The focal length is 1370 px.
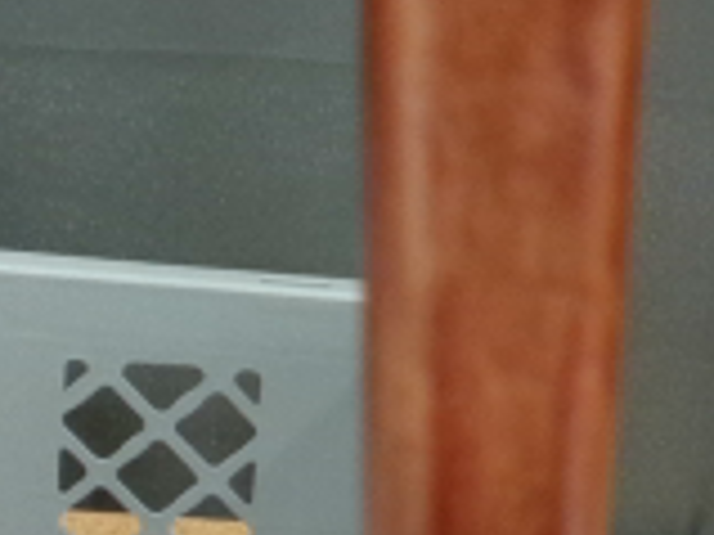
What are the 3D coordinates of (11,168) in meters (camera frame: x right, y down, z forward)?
(-0.137, -0.039, 0.547)

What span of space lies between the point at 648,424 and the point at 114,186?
0.818ft

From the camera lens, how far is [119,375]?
1.342ft

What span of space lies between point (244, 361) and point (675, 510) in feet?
0.91

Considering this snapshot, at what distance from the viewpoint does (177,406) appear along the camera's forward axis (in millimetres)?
411

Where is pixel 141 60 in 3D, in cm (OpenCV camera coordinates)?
(-8.4, -8.0, 53.5)

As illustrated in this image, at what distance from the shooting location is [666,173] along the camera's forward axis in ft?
1.84

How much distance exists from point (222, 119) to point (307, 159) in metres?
0.04

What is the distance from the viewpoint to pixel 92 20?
1.733 feet

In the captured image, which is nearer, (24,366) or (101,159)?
(24,366)

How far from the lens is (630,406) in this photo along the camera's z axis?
592 mm

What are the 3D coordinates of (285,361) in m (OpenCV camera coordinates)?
(-0.022, 0.028, 0.409)

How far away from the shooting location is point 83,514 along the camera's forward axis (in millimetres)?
438

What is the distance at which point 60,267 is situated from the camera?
40.6 centimetres

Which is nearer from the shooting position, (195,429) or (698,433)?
(195,429)

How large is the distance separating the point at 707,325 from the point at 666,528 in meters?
0.10

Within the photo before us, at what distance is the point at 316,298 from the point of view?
40.5 centimetres

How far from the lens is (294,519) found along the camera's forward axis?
425mm

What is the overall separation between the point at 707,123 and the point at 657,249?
0.06m

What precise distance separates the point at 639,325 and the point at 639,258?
0.03 m
